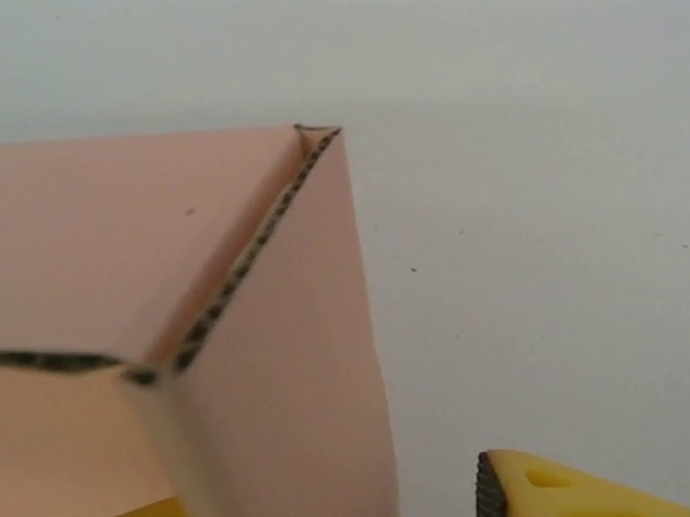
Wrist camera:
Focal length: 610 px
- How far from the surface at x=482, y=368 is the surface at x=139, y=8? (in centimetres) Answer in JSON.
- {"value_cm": 22.4}
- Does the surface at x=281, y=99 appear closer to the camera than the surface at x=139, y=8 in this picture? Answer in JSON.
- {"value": true}
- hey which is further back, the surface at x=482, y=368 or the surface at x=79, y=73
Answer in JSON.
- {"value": "surface at x=79, y=73"}
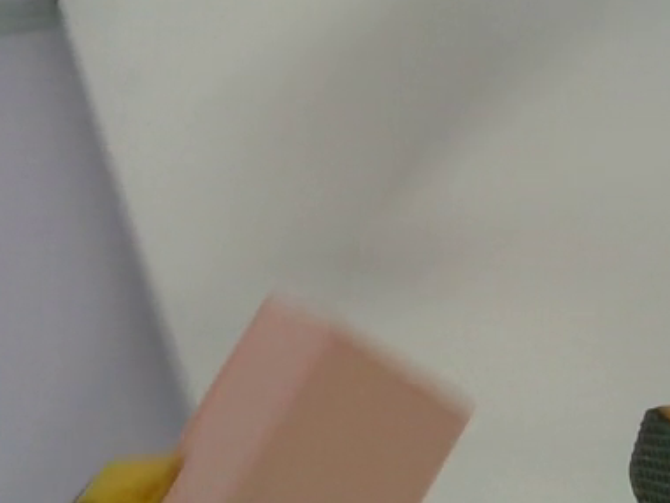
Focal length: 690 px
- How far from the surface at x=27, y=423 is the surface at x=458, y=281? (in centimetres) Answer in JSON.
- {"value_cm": 55.7}
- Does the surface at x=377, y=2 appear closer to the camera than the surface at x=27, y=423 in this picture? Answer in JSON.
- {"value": true}
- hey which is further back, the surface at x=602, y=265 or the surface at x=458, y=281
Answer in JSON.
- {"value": "surface at x=458, y=281"}
